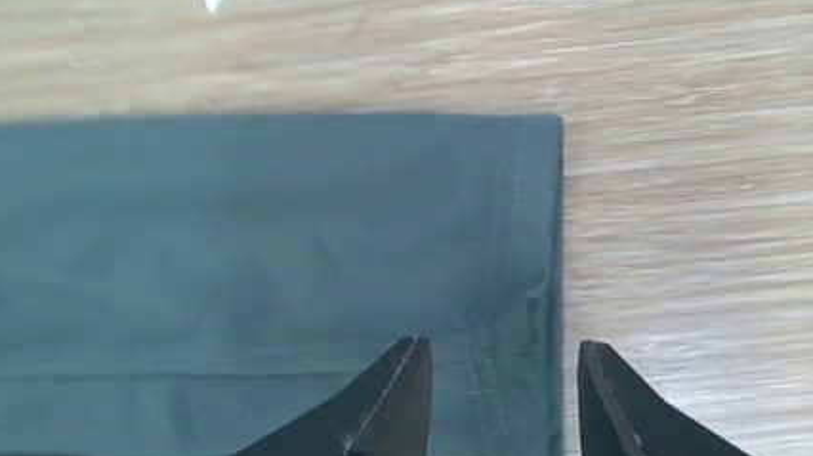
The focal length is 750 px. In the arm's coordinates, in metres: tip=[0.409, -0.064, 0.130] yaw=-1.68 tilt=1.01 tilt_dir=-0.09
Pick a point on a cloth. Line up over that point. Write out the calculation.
Cloth: pixel (136, 294)
Spot straight below the gripper: (514, 361)
Error right in the picture ≈ -0.137 m
Error up in the picture ≈ 0.023 m
Picture right, in the arm's axes = (cos(yaw), sin(yaw)) = (cos(-1.68), sin(-1.68)) = (-0.109, -0.994)
Picture up, in the arm's axes = (-sin(yaw), cos(yaw)) = (0.994, -0.109)
Move = error right × picture right + error up × picture up = -0.137 × (-0.109, -0.994) + 0.023 × (0.994, -0.109) = (0.038, 0.134) m
Goal = tip + move = (0.409, -0.064) + (0.038, 0.134) = (0.447, 0.070) m
Length of the move = √(0.038² + 0.134²) = 0.139 m
Lined up already (within 0.02 m)? 0.139 ≥ 0.02, so no
